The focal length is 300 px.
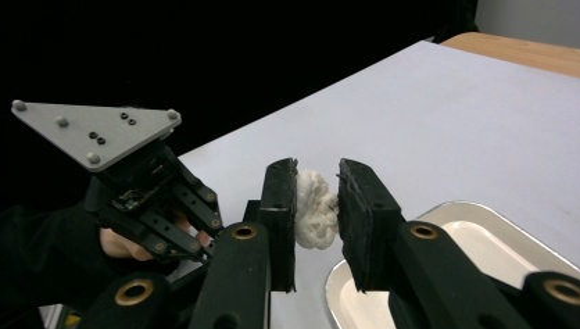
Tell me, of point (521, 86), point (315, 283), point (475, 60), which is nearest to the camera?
point (315, 283)

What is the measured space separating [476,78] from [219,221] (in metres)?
0.392

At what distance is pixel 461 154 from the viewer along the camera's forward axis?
31.5 centimetres

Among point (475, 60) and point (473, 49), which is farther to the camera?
point (473, 49)

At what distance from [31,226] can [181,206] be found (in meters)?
0.191

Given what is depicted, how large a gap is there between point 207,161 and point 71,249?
22.9cm

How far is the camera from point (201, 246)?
22.3 cm

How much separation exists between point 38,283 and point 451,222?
1.285 ft

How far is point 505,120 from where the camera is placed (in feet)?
1.087

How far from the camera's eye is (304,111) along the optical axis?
496mm

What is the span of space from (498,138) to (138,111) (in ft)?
1.116

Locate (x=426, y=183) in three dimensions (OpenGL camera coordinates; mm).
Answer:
(136, -20, -300)

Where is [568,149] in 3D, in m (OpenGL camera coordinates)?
(0.257, 0.014, -0.277)

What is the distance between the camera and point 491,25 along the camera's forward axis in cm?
109.3

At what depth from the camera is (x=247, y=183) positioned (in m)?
0.397

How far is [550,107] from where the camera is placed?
324 mm

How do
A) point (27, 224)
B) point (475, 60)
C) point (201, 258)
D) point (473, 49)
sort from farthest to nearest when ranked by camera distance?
point (473, 49), point (475, 60), point (27, 224), point (201, 258)

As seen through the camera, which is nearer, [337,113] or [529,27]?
[337,113]

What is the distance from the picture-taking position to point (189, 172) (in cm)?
23.6

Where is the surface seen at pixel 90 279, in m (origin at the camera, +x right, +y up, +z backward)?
(-0.188, -0.109, -0.283)

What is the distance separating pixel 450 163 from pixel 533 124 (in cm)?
9.8

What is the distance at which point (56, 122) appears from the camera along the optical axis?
17.4 centimetres

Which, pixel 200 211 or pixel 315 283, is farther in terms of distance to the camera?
pixel 315 283
